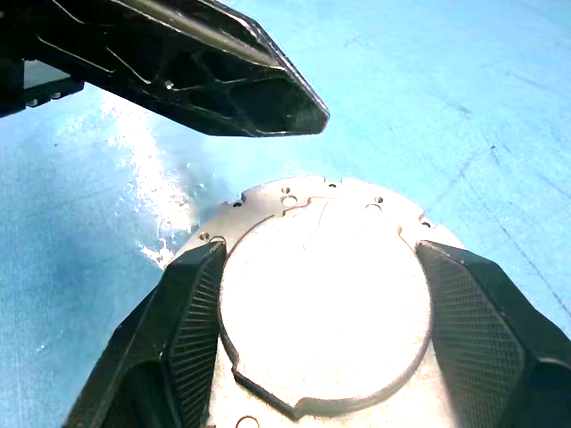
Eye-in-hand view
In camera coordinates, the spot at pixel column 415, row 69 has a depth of 247mm.
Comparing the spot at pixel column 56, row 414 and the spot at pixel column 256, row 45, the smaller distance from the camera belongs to the spot at pixel column 256, row 45.
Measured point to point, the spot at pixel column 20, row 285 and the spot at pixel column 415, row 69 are 264mm apart.
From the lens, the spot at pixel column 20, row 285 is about 143mm away.
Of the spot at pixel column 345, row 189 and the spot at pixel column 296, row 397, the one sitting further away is the spot at pixel column 345, row 189.
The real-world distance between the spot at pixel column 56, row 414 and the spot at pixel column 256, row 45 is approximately 129mm.
